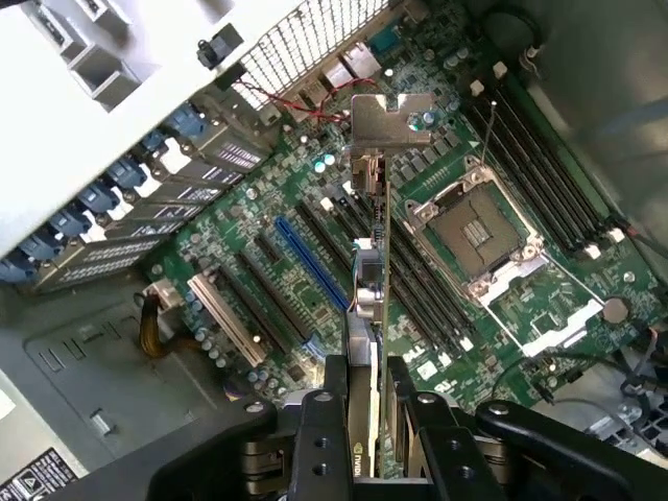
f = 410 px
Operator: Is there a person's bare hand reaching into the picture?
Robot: No, there isn't.
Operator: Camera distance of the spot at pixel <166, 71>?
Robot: approximately 16.8 cm
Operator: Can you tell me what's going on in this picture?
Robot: A black gripper is holding an expansion card edge-on above a green motherboard inside an open computer case.
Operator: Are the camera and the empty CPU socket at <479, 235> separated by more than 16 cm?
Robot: yes
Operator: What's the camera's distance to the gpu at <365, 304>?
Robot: approximately 15.5 cm
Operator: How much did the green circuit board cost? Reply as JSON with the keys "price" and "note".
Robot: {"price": null, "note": "The photo doesn't show what the board cost."}
